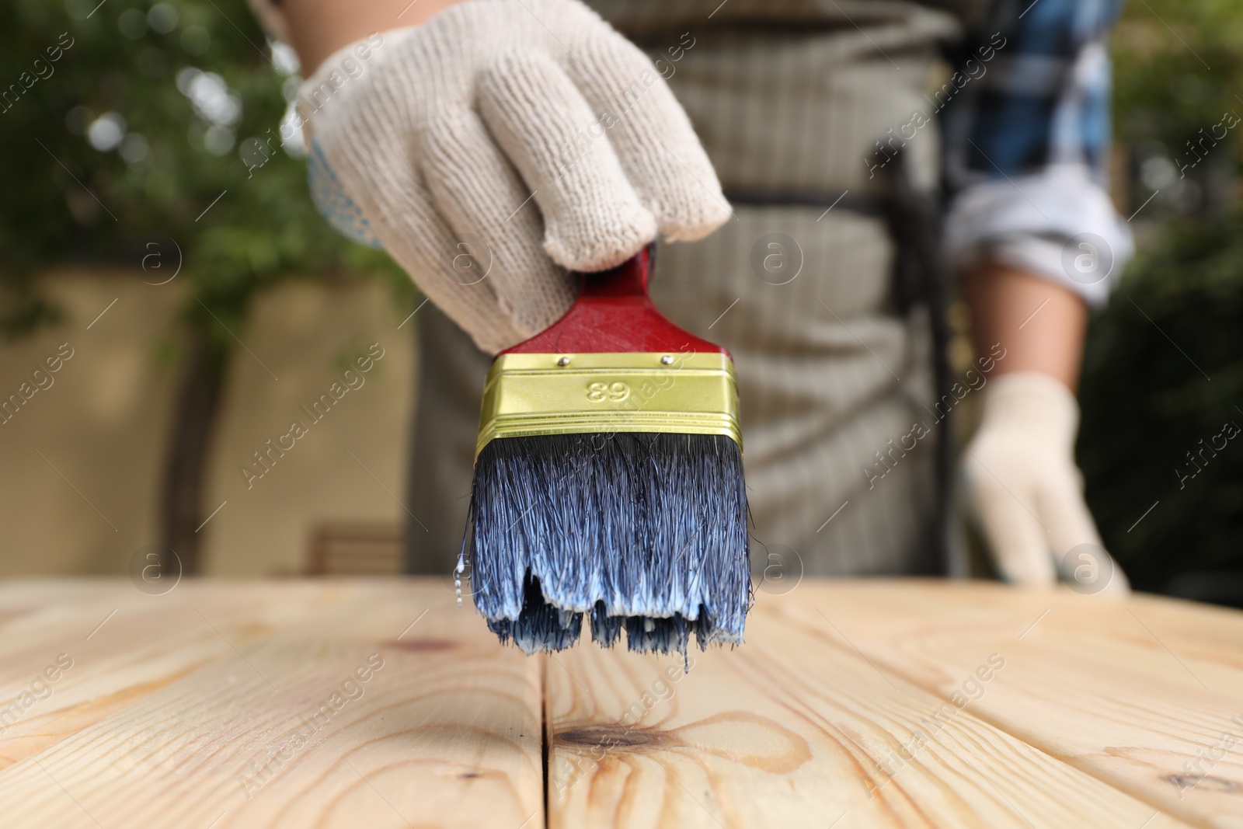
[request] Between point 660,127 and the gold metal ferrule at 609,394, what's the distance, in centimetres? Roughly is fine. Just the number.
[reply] 11
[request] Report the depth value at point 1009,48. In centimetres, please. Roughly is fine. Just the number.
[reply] 94
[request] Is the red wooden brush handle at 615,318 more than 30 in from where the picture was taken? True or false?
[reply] false
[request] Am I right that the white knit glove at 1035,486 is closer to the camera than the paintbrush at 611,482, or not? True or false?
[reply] false
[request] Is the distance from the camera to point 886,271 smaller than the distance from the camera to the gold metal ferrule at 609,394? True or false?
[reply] false
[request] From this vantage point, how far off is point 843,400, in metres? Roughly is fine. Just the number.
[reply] 0.87
